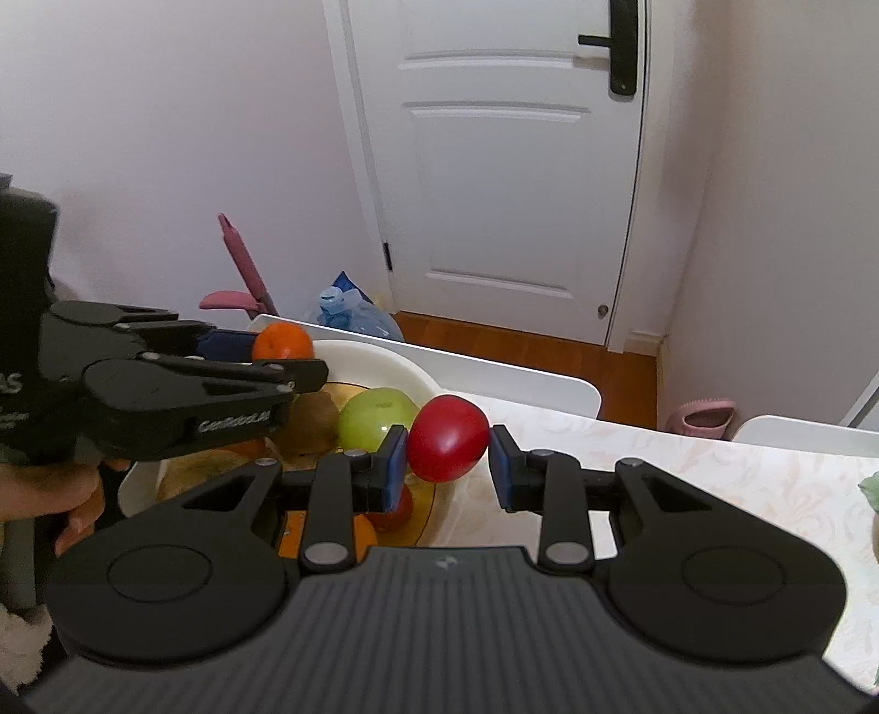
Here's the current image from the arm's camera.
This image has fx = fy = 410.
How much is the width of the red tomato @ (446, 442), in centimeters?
Approximately 2.5 cm.
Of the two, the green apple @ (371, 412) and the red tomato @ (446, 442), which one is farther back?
The green apple.
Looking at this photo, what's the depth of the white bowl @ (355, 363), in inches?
Approximately 11.3 in.
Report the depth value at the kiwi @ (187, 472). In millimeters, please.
Approximately 177 mm.
